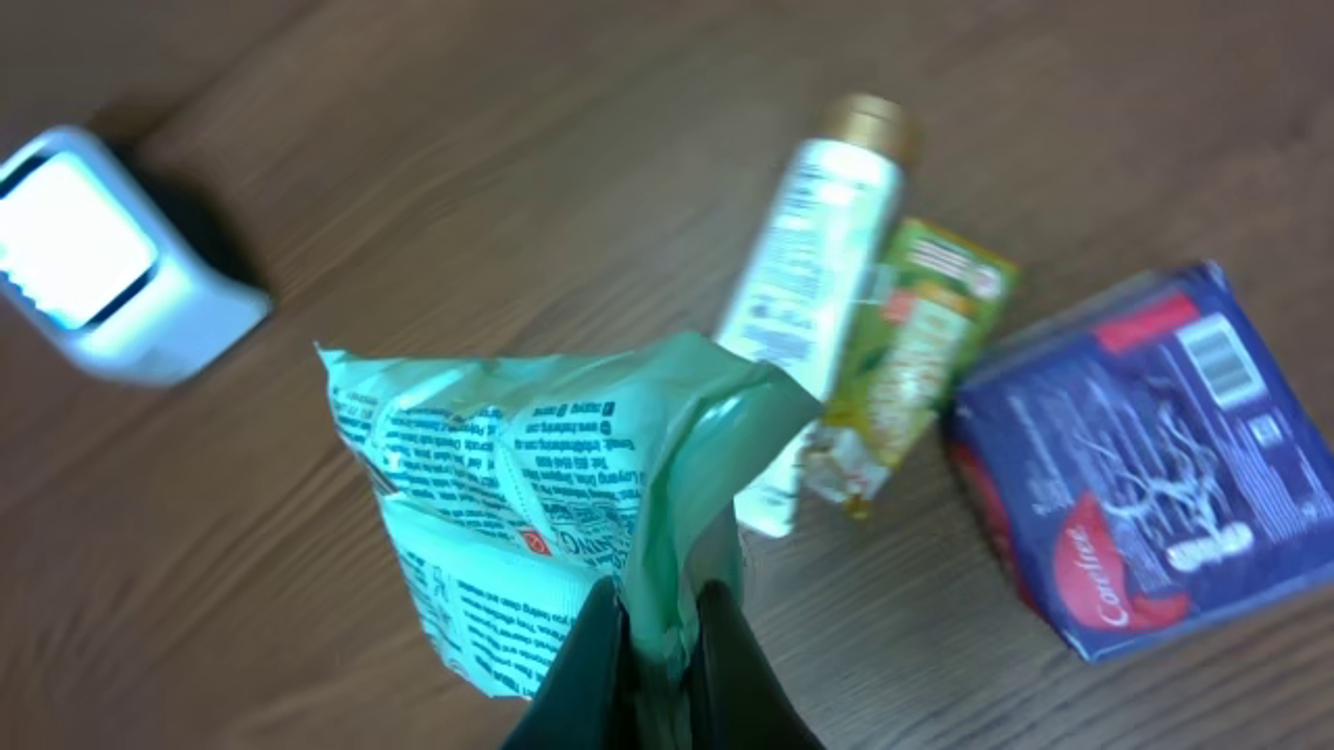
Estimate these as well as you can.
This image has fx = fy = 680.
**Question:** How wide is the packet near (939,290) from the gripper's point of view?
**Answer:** approximately 46 millimetres

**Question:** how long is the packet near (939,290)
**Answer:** approximately 131 millimetres

